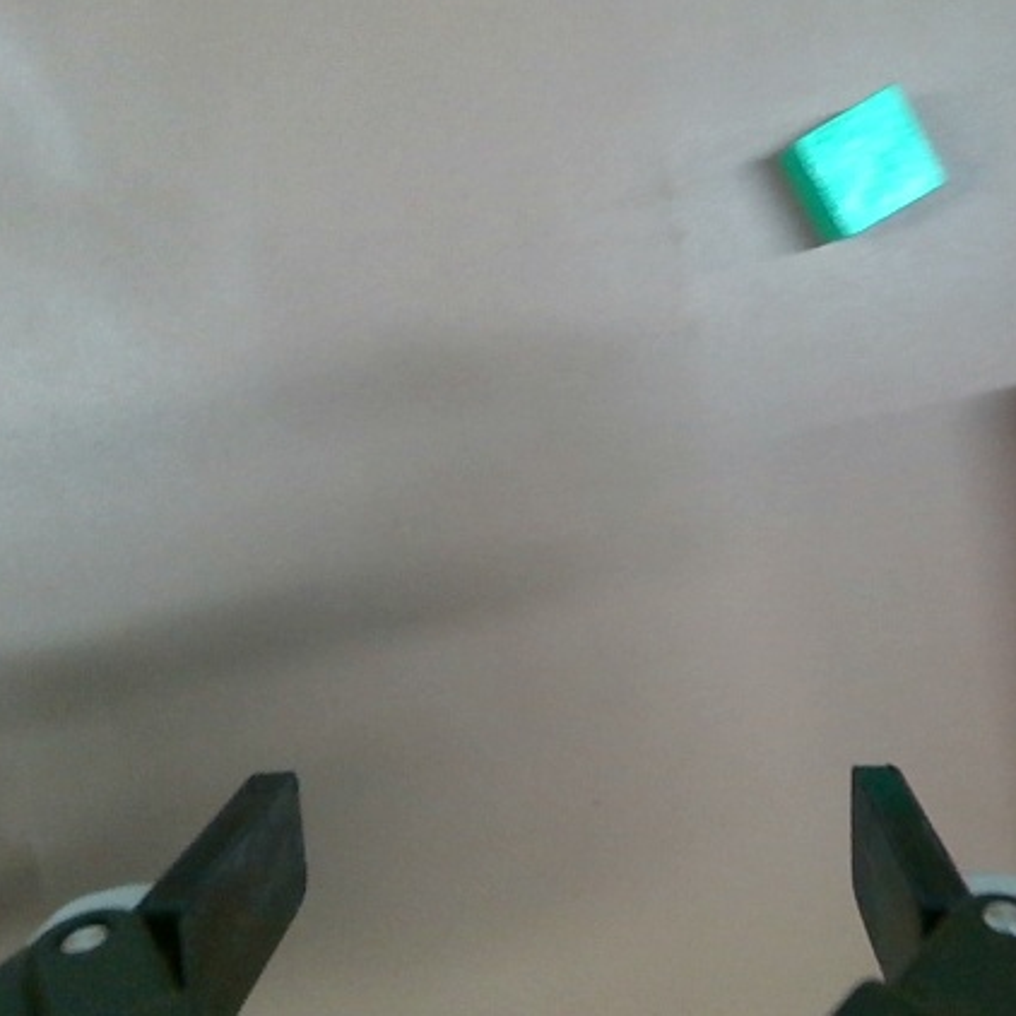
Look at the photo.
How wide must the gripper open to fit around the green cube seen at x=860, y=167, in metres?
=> roughly 0.060m
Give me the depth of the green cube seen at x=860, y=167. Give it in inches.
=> roughly 16.0in
